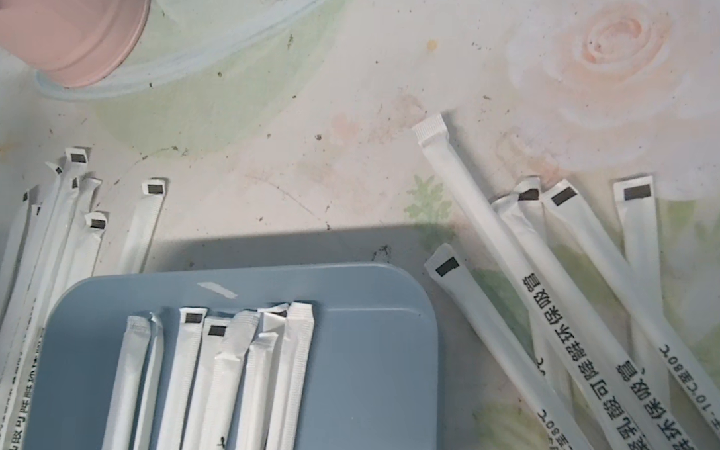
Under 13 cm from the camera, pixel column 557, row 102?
no
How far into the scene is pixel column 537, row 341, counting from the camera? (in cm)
17.2
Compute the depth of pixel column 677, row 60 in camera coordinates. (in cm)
19.1
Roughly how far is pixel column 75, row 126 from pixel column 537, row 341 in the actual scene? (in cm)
31.8
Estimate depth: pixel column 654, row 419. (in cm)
14.4
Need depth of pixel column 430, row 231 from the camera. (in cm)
21.1
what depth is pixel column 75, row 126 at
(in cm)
32.9
